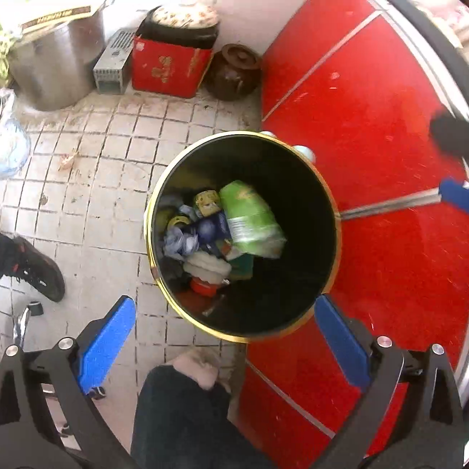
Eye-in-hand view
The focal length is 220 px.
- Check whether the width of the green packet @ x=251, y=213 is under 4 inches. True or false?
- true
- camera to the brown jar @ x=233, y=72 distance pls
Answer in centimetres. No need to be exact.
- 63 centimetres
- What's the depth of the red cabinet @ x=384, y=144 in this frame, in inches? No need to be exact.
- 10 inches
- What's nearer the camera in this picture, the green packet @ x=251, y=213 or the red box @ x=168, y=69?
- the green packet
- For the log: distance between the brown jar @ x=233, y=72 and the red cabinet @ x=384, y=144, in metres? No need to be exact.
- 0.61 metres
